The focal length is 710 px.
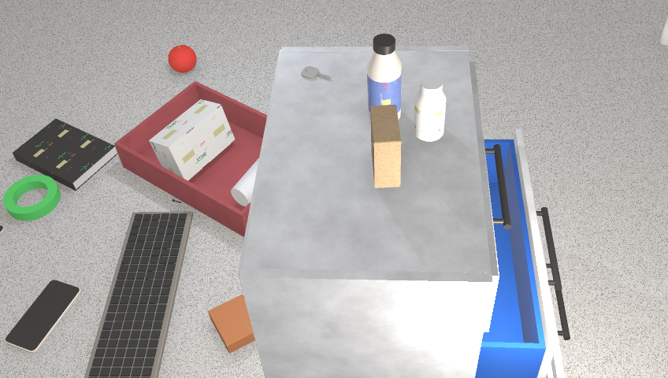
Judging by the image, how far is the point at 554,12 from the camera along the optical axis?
6.445 ft

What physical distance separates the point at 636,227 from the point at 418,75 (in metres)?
0.642

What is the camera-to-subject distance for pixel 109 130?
1.734m

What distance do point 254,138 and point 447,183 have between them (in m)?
0.813

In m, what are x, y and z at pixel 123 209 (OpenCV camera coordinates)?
(-0.459, 0.044, 1.556)

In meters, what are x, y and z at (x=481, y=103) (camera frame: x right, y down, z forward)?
(0.356, -0.206, 1.726)

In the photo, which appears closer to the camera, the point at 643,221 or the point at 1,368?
the point at 1,368

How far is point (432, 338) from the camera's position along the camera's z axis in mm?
937

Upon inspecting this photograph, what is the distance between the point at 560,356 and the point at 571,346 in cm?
18.6

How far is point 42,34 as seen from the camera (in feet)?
6.657

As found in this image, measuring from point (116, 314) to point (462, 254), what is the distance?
2.500 ft

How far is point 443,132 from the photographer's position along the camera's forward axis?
101.4 centimetres

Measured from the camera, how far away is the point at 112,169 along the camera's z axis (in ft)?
5.385

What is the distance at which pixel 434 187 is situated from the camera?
0.944m

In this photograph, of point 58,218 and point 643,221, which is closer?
point 643,221

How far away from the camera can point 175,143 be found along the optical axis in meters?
1.524

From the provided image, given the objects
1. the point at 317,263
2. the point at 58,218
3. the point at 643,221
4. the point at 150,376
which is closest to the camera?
the point at 317,263

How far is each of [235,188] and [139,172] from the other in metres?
0.255

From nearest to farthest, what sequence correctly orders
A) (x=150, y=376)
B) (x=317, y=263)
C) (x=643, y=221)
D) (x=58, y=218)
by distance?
(x=317, y=263) < (x=150, y=376) < (x=643, y=221) < (x=58, y=218)

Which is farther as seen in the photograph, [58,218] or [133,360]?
[58,218]

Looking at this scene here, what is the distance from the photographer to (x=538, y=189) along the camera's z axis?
1.529 metres

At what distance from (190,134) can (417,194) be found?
2.474 feet

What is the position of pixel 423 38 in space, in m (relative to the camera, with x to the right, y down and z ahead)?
(0.240, -0.404, 1.917)
